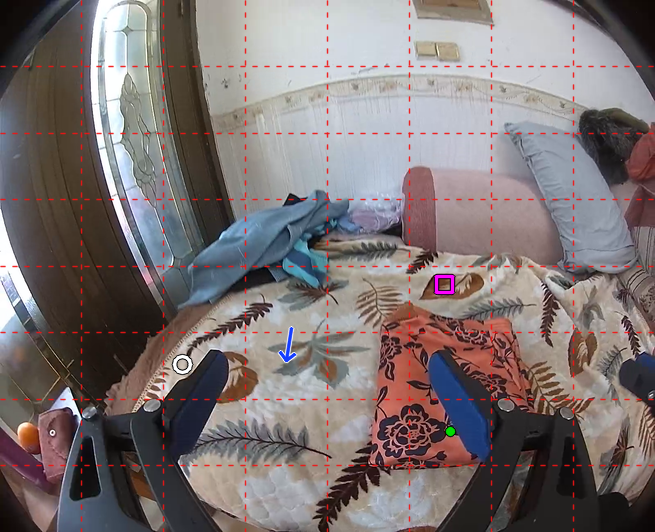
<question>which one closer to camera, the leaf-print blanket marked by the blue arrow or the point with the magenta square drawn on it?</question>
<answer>Looking at the leaf-print blanket marked by the blue arrow and the point with the magenta square drawn on it, what sits nearer the lens is the leaf-print blanket marked by the blue arrow.</answer>
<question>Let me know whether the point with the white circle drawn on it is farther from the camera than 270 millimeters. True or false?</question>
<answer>true</answer>
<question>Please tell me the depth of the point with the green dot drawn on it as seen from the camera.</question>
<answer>The point with the green dot drawn on it appears at a camera distance of 225 millimeters.</answer>
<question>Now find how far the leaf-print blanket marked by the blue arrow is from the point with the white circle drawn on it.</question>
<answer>Straight-line distance, the point with the white circle drawn on it to the leaf-print blanket marked by the blue arrow: 216 millimeters.</answer>
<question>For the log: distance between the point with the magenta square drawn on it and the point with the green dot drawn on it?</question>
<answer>As the crow flies, the point with the magenta square drawn on it to the point with the green dot drawn on it is 383 millimeters.</answer>
